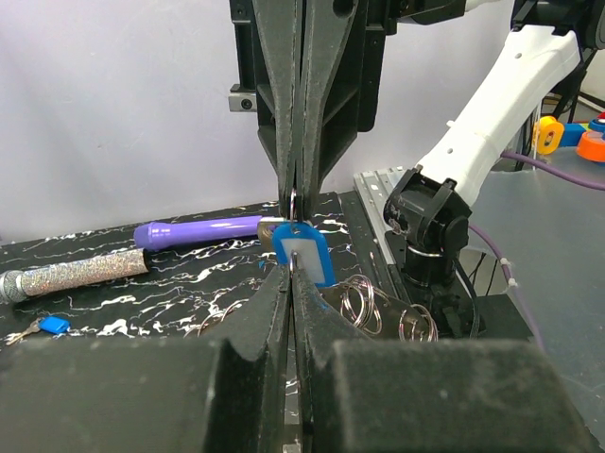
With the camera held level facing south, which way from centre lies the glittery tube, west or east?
East
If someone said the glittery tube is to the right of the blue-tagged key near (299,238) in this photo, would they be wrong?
Yes
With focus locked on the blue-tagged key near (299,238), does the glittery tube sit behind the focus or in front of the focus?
Behind the focus
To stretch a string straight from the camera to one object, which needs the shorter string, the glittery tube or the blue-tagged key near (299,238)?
The blue-tagged key
